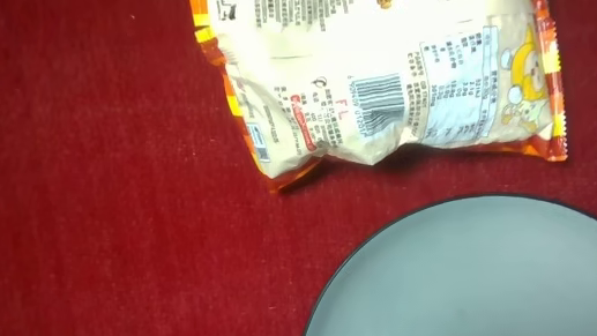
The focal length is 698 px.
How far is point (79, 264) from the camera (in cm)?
41.7
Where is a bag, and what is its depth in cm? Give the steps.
Pixel: (389, 46)
Opposite edges: (219, 68), (555, 32)
Span in pixels = sqrt((555 - 219)^2 + (68 - 32)^2) = 338 px
True span: about 17.9 cm
Distance from the camera = focal length * true span / span in pixels = 698 * 17.9 / 338 = 37.0 cm
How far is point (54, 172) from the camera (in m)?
0.417
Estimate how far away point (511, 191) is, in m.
0.407
